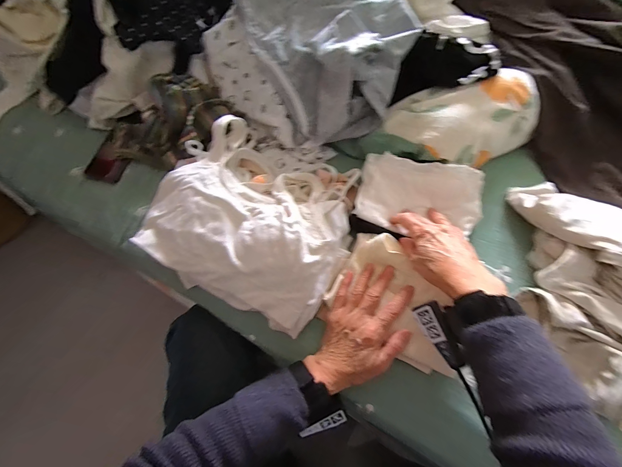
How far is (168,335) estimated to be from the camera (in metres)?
0.524

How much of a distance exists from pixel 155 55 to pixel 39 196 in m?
0.359

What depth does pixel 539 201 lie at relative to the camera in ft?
1.250

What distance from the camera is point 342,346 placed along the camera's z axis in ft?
1.193

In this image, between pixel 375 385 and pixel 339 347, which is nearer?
pixel 339 347

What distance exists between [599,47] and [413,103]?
31.8 centimetres

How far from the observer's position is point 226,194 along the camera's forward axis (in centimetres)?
40.3

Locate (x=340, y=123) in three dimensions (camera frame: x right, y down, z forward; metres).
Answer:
(0.047, -0.176, 0.447)

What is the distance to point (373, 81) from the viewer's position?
42.4 cm

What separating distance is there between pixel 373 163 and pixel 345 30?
0.661 ft

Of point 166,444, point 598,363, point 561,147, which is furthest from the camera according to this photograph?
point 561,147

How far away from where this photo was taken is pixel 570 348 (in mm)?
349

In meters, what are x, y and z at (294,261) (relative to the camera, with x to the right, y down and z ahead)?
(-0.022, 0.035, 0.362)

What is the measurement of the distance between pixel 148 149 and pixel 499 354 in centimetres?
59.3

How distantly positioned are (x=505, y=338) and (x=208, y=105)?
534 mm

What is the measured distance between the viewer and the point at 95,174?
21.30 inches

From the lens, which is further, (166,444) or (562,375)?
(166,444)

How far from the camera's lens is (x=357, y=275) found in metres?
0.406

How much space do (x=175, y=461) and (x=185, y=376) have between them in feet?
0.682

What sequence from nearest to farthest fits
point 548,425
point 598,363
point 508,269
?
point 548,425 < point 598,363 < point 508,269

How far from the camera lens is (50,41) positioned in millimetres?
493

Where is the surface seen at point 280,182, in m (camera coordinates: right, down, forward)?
(-0.048, -0.078, 0.431)

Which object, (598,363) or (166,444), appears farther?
(598,363)
